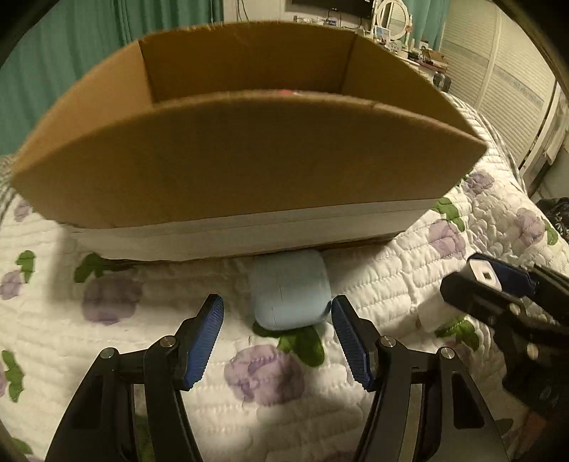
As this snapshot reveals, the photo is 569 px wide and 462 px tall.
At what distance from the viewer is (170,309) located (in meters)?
0.125

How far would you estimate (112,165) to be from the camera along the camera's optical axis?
0.162 feet

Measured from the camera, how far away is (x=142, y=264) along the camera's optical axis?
0.434ft

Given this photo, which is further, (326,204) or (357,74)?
(357,74)

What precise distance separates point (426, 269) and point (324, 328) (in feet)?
0.296

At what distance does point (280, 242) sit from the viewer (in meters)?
0.112

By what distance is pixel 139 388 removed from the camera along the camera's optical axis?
9.5 cm

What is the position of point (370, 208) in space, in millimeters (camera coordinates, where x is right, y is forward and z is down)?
(44, 94, -16)

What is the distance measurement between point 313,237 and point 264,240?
26 millimetres

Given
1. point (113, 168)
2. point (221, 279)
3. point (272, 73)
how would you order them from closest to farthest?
point (113, 168), point (221, 279), point (272, 73)

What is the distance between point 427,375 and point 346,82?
0.850 ft

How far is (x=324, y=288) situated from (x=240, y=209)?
0.072 m

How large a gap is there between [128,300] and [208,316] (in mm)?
70

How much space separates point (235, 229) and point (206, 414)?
11.2 centimetres

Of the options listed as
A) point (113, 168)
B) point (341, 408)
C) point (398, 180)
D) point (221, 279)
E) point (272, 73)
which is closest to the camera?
point (113, 168)

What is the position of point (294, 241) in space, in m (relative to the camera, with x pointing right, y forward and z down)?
(0.010, 0.113, -0.001)

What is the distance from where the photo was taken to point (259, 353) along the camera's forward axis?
12.0 cm

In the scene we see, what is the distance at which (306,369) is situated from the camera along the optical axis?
11.4 centimetres

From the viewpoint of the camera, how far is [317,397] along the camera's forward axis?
10.4cm

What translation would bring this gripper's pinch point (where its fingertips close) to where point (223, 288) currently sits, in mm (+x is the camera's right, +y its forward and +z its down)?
(-34, 7, -6)

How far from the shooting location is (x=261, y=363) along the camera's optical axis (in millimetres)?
117

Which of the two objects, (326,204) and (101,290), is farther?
(101,290)

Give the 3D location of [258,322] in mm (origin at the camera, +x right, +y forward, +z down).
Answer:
(-11, 130, 49)

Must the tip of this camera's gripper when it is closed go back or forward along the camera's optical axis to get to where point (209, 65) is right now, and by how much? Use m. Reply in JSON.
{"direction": "forward", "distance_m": 0.024}

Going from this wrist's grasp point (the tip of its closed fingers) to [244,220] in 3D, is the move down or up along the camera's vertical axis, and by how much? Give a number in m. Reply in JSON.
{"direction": "up", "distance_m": 0.044}

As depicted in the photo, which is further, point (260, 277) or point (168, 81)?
point (168, 81)

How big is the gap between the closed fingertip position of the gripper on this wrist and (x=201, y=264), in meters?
0.055
